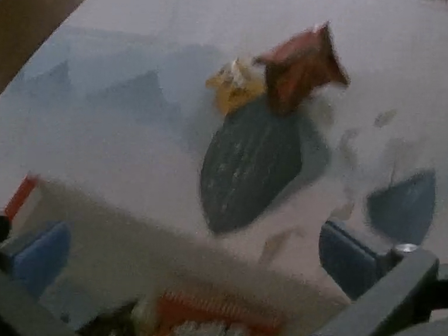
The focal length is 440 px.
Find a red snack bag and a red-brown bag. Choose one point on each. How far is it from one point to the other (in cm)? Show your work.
Red snack bag: at (217, 321), depth ≈ 32.0 cm
Red-brown bag: at (299, 69), depth ≈ 44.0 cm
Offset in the image plane ≈ 23.1 cm
Depth offset = 44.0 − 32.0 = 12.0 cm
Straight-line distance = √(offset in the image plane² + depth offset²) = √(23.1² + 12.0²) = 26.0 cm
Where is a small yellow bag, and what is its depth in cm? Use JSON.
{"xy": [232, 86], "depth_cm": 47.0}
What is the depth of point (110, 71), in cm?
54.3
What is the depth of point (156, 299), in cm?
35.0
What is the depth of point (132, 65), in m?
0.541
